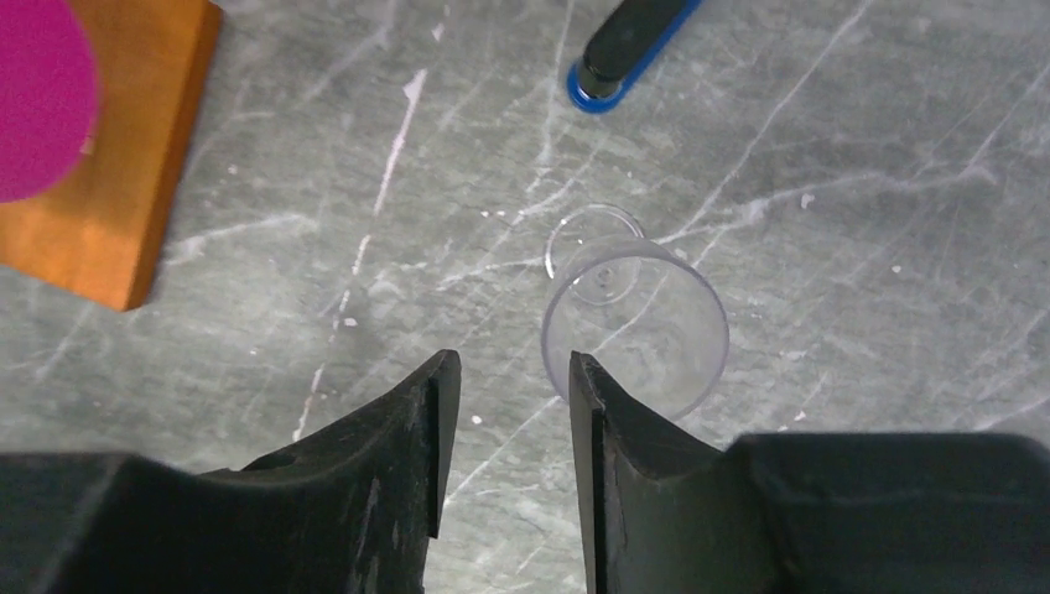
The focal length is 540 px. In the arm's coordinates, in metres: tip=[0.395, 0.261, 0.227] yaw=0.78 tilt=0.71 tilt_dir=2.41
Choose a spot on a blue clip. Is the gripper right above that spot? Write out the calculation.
Blue clip: pixel (596, 105)
Going straight down, the gripper lands at: (545, 271)
Error right in the picture ≈ 0.031 m
Error up in the picture ≈ 0.106 m
Picture right, in the arm's axes = (cos(yaw), sin(yaw)) = (cos(0.78), sin(0.78)) = (0.711, 0.703)
Picture up, in the arm's axes = (-sin(yaw), cos(yaw)) = (-0.703, 0.711)
Move = error right × picture right + error up × picture up = 0.031 × (0.711, 0.703) + 0.106 × (-0.703, 0.711) = (-0.052, 0.097) m
Goal = tip + move = (0.395, 0.261) + (-0.052, 0.097) = (0.343, 0.358) m
Distance to move = √((-0.052)² + 0.097²) = 0.110 m
Lined up (within 0.02 m)? 0.110 ≥ 0.02, so no
